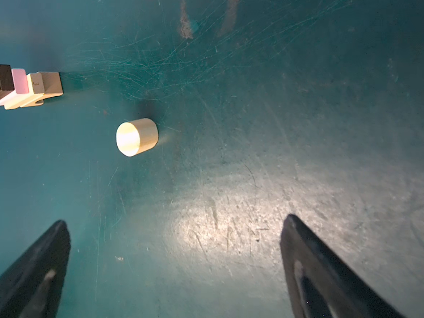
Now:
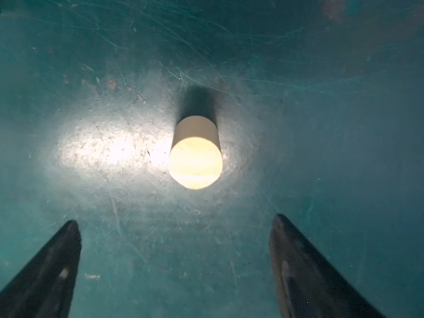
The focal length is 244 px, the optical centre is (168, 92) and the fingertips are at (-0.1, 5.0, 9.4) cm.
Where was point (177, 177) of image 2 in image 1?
[121, 151]
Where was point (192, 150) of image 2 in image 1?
[124, 132]
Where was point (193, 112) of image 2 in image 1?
[142, 116]
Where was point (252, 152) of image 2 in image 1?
[178, 135]
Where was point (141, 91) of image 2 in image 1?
[117, 112]
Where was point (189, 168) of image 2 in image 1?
[127, 146]
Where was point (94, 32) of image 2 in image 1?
[94, 88]
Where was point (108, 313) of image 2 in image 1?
[133, 297]
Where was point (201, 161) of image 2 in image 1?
[130, 139]
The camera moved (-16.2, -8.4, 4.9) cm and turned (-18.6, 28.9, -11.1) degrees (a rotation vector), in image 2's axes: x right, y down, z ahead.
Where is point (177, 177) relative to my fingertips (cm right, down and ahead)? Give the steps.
Match in image 1: (121, 151)
Lens distortion: small
Corrected for the turn = (121, 151) rotated by (18.6, -28.9, 11.1) degrees = (-38, 47)
Shift in x = -38 - 177 = -215 px
Pixels from centre = -38 - 168 = -206 px
Depth = (focal length · move right - pixels from centre · move ahead) / shift = (244 · (-16.2) - (-206) · 4.9) / (-215) = (-3952.8 - (-1009.4)) / (-215) = -2943.4 / (-215) = 13.7 cm
Right of the camera ≈ 0.5 cm
Down from the camera ≈ 4.5 cm
Offset = (right, down, depth) - fingertips = (0.5, 4.5, 13.7) - (-0.1, 5.0, 9.4) = (0.6, -0.5, 4.3) cm
Is that point where the fingertips would close? no
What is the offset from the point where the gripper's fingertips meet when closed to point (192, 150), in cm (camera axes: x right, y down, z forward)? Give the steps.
Match in image 1: (124, 132)
Lens distortion: small
Corrected for the turn = (124, 132) rotated by (18.6, -28.9, 11.1) degrees = (-32, 24)
Shift in x = -32 - 192 = -224 px
Pixels from centre = -32 - 168 = -200 px
Depth = (focal length · move right - pixels from centre · move ahead) / shift = (244 · (-16.2) - (-200) · 4.9) / (-224) = (-3952.8 - (-980)) / (-224) = -2972.8 / (-224) = 13.3 cm
Right of the camera ≈ 1.3 cm
Down from the camera ≈ 2.9 cm
Offset = (right, down, depth) - fingertips = (1.3, 2.9, 13.3) - (-0.1, 5.0, 9.4) = (1.4, -2.1, 3.9) cm
Is that point where the fingertips would close? no
